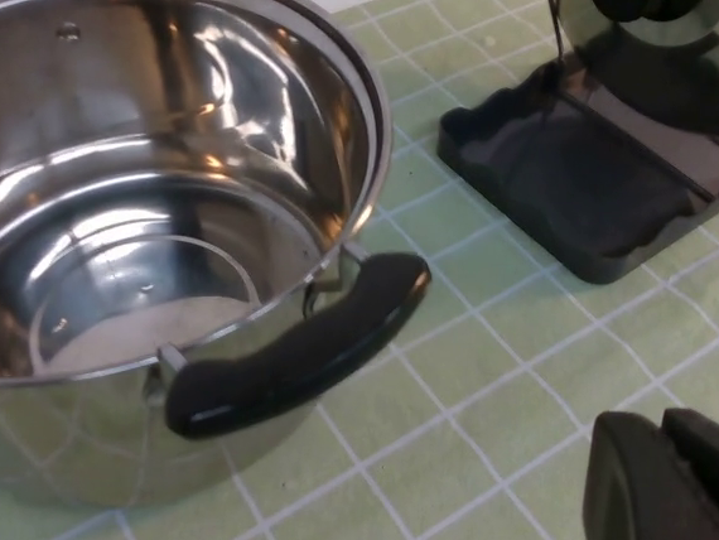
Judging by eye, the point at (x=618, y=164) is 19.1 inches from the camera.
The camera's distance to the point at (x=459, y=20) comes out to 23.5 inches.
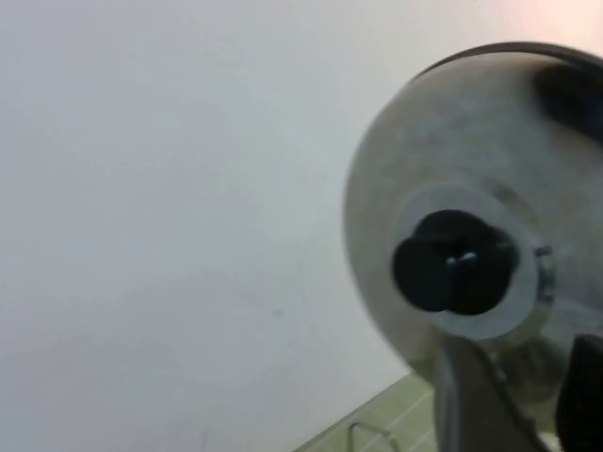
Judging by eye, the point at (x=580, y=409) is 4.3 inches from the camera.
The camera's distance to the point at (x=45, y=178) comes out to 17.9 inches.
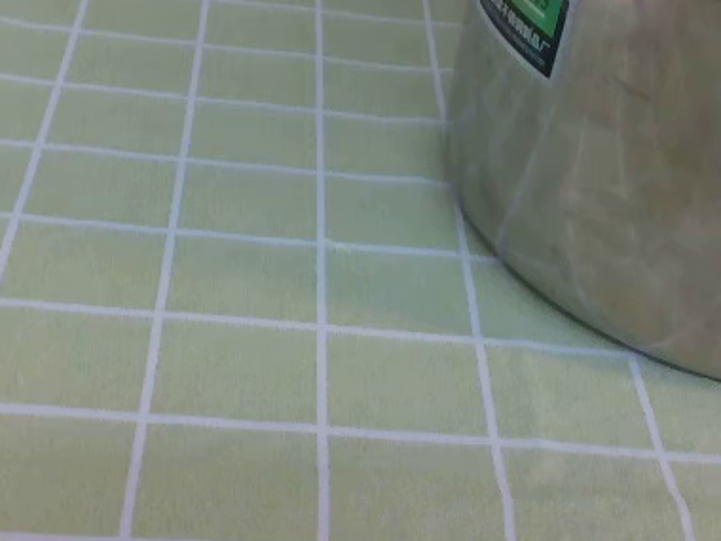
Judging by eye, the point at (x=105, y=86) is 18.1 inches from the camera.
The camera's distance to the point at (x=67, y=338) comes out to 13.6 inches.
